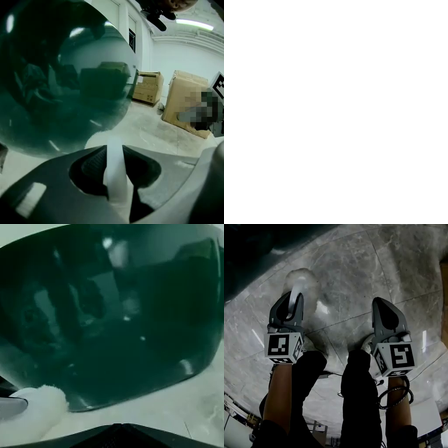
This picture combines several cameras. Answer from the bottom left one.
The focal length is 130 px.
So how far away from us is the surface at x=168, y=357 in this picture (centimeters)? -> 37 centimeters.
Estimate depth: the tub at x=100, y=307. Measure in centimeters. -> It's about 30 centimeters away.
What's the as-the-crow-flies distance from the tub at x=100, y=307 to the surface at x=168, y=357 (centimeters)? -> The distance is about 24 centimeters.
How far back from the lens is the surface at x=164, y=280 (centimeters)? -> Estimated at 29 centimeters.
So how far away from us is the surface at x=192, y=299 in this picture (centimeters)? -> The surface at x=192, y=299 sits about 31 centimeters away.
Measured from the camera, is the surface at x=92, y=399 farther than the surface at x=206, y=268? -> yes
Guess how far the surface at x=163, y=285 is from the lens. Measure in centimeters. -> Approximately 29 centimeters.
